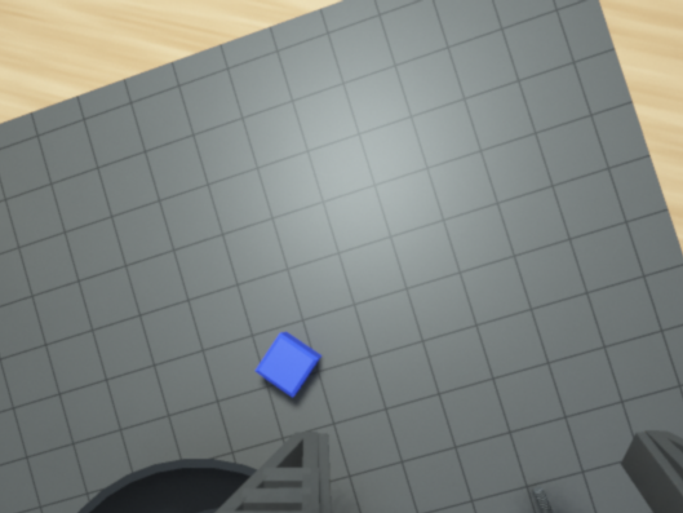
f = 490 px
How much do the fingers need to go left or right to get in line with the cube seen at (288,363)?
Best guess: 0.04 m to the left.

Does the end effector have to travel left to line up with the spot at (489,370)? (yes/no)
no

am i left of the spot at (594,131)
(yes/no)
yes

